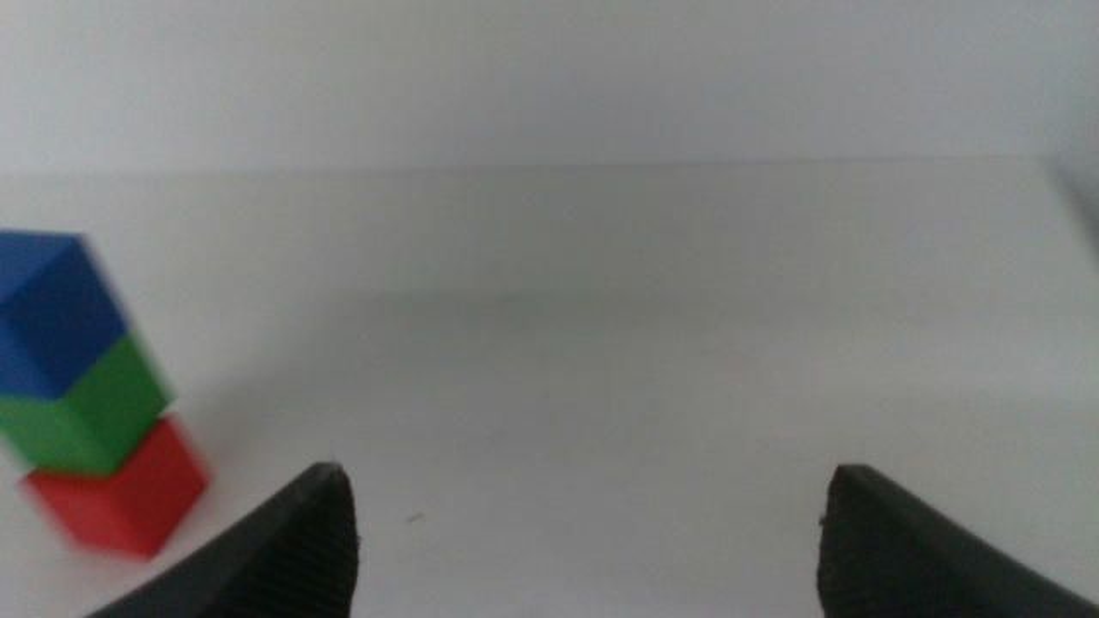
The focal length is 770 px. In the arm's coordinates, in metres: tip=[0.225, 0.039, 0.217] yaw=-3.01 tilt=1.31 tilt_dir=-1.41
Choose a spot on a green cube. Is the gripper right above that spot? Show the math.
Green cube: pixel (78, 431)
Going straight down, the gripper lands: below the picture
Gap right in the picture: about -0.230 m
Gap up in the picture: about 0.170 m
Picture right, in the arm's axes = (cos(yaw), sin(yaw)) = (cos(-3.01), sin(-3.01)) = (-0.991, -0.131)
Picture up, in the arm's axes = (-sin(yaw), cos(yaw)) = (0.131, -0.991)
Move = gap right * picture right + gap up * picture up = -0.230 * (-0.991, -0.131) + 0.170 * (0.131, -0.991) = (0.250, -0.138) m
Target = tip + move = (0.225, 0.039) + (0.250, -0.138) = (0.475, -0.099) m
Length of the move = sqrt(0.250^2 + (-0.138)^2) = 0.286 m
Lined up (within 0.02 m)? 0.286 >= 0.02, so no
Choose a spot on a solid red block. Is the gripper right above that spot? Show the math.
Solid red block: pixel (121, 512)
Going straight down, the gripper lands: below the picture
Gap right in the picture: about -0.229 m
Gap up in the picture: about 0.163 m
Picture right, in the arm's axes = (cos(yaw), sin(yaw)) = (cos(-3.01), sin(-3.01)) = (-0.991, -0.131)
Picture up, in the arm's axes = (-sin(yaw), cos(yaw)) = (0.131, -0.991)
Move = gap right * picture right + gap up * picture up = -0.229 * (-0.991, -0.131) + 0.163 * (0.131, -0.991) = (0.248, -0.132) m
Target = tip + move = (0.225, 0.039) + (0.248, -0.132) = (0.473, -0.093) m
Length of the move = sqrt(0.248^2 + (-0.132)^2) = 0.281 m
Lined up (within 0.02 m)? 0.281 >= 0.02, so no
